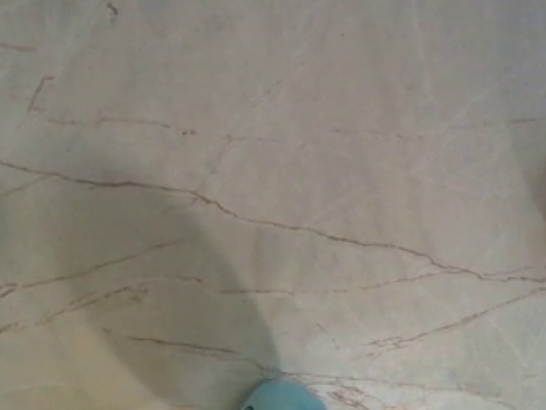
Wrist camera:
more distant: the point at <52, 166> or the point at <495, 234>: point at <495, 234>
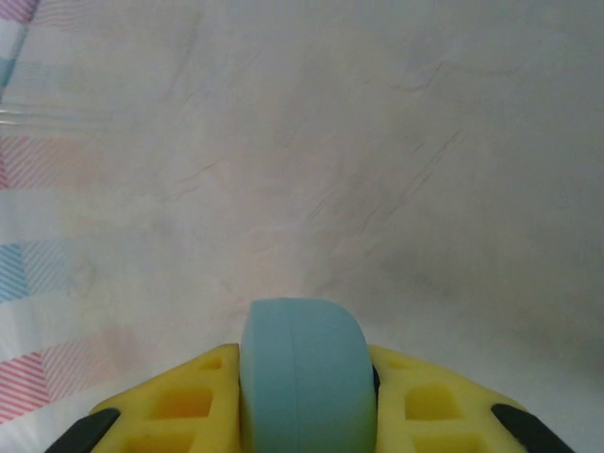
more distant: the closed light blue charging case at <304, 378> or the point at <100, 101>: point at <100, 101>
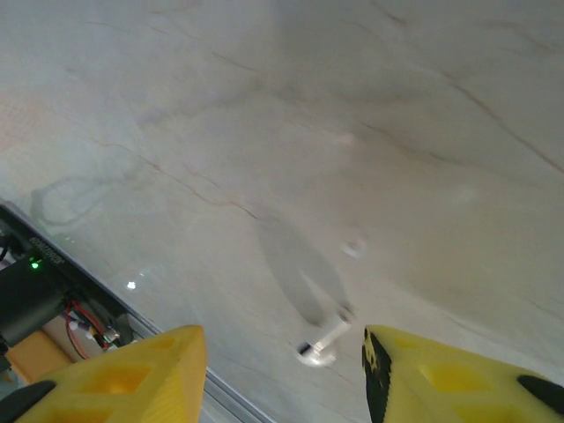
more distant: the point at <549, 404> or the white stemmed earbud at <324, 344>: white stemmed earbud at <324, 344>
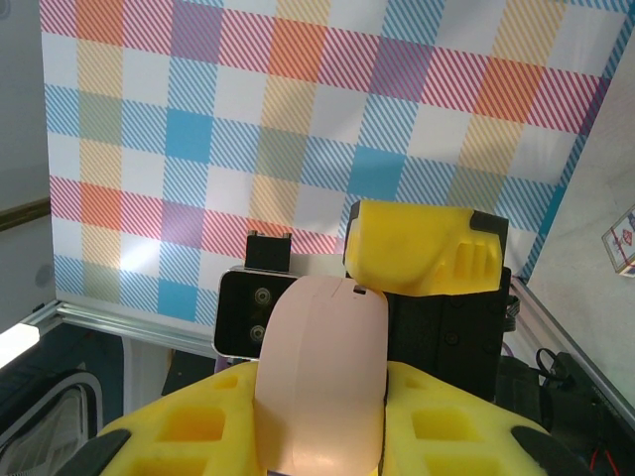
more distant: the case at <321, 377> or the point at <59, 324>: point at <59, 324>
